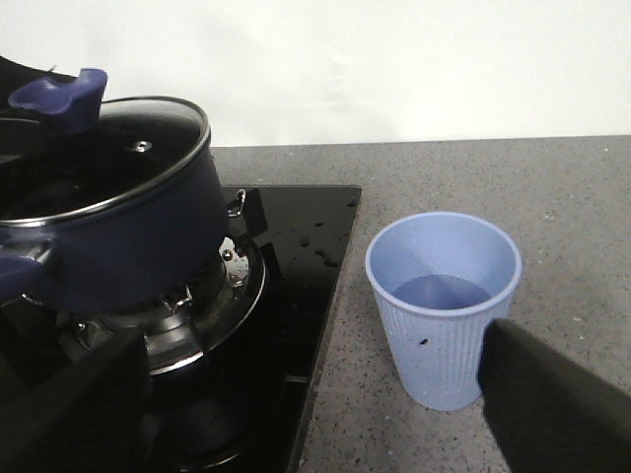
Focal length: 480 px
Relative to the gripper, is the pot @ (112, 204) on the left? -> Yes.
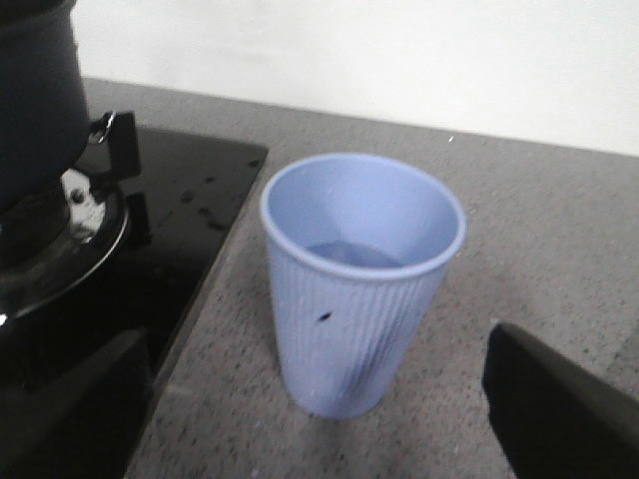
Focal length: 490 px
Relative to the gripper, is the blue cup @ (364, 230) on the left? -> No.
